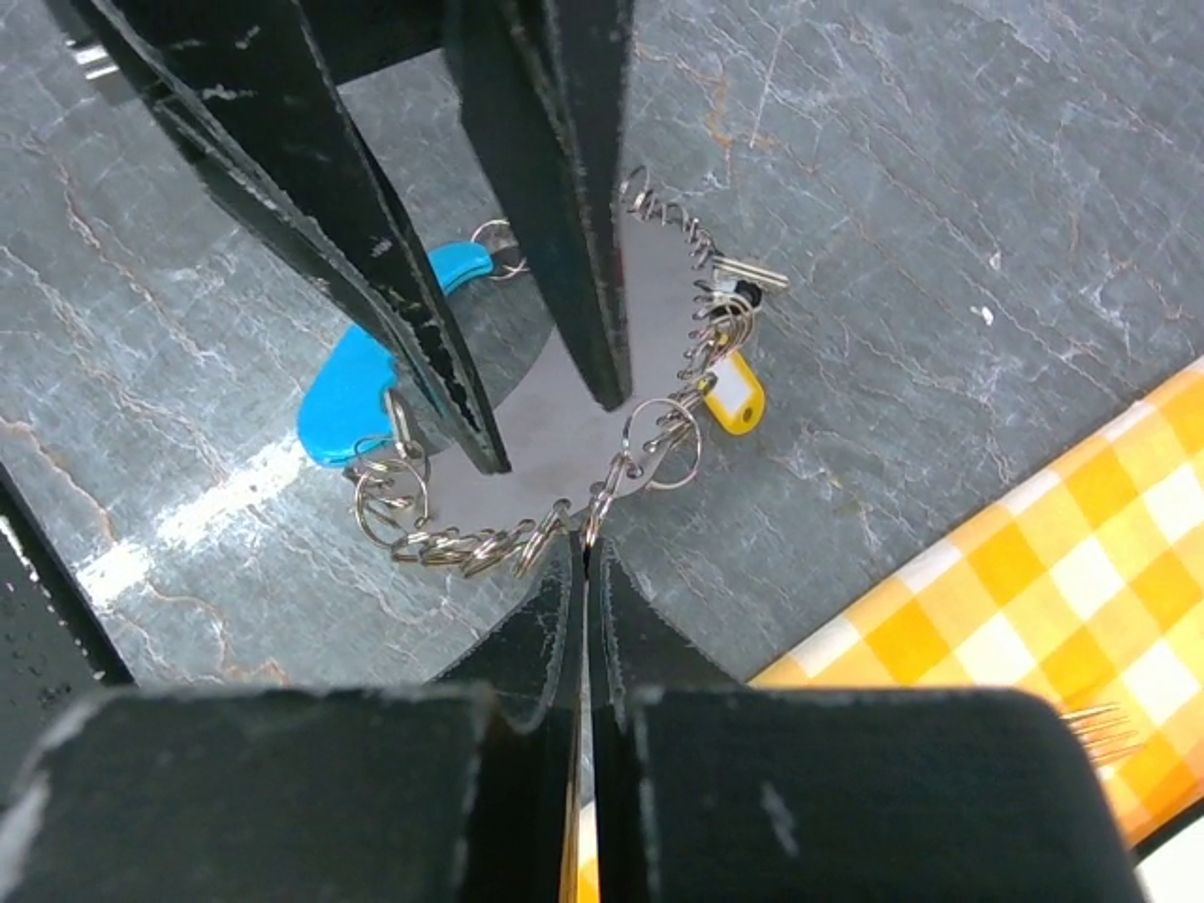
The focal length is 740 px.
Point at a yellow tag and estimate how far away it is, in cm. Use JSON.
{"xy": [734, 399], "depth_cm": 27.4}
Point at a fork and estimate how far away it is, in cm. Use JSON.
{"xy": [1097, 725], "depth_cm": 28.1}
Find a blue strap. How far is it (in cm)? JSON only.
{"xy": [341, 412], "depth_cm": 22.3}
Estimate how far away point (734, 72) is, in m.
0.311
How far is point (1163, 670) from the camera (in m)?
0.288
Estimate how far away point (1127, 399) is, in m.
0.311
